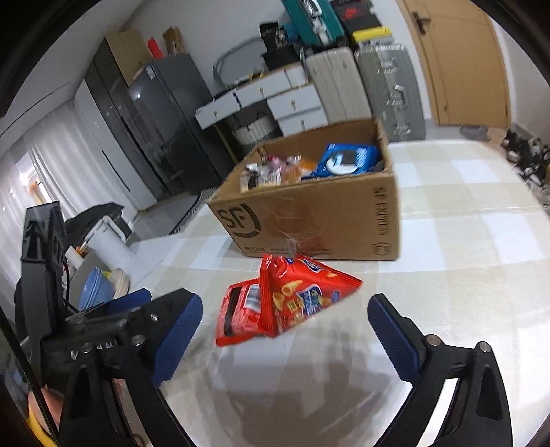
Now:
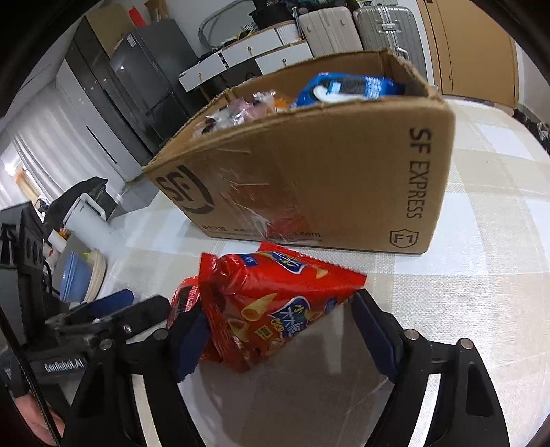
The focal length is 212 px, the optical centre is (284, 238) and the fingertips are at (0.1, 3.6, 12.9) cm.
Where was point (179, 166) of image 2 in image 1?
[241, 204]
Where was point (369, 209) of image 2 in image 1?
[357, 230]
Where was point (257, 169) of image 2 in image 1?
[294, 209]
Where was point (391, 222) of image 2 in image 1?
[372, 238]
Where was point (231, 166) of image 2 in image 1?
[279, 206]
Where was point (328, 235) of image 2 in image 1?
[335, 250]
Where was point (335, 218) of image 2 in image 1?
[338, 236]
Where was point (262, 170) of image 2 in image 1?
[297, 210]
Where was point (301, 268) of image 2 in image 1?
[319, 270]
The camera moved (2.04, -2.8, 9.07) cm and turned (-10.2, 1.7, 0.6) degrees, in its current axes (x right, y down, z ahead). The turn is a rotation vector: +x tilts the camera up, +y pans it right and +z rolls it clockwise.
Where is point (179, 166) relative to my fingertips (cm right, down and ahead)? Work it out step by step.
In image 1: (241, 204)
Lens distortion: too large to triangulate
Estimated depth ≈ 13.0 cm
Right of the camera ≈ -7.4 cm
Down from the camera ≈ -5.1 cm
Offset = (right, down, depth) - fingertips = (-7.4, -5.1, 13.0) - (0.1, 3.6, 12.9) = (-7.5, -8.7, 0.1) cm
Would closing now pinch that exact spot? no
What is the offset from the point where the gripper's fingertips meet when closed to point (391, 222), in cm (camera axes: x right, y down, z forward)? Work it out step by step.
In image 1: (372, 238)
Lens distortion: small
With the camera's turn undone = (372, 238) rotated by (10.2, -1.7, -0.6) degrees = (366, 199)
Shift in x = 366 - 391 = -25 px
Pixels from centre = 366 - 284 = 82 px
Depth = (focal length * move right - pixels from centre * move ahead) / shift = (212 * 2.04 - 82 * 9.07) / (-25) = (432.48 - 743.74) / (-25) = -311.26 / (-25) = 12.5 cm
Right of the camera ≈ 6.9 cm
Down from the camera ≈ -1.0 cm
Offset = (right, down, depth) - fingertips = (6.9, -1.0, 12.5) - (0.1, 3.6, 12.9) = (6.8, -4.6, -0.4) cm
Would closing now pinch that exact spot? no
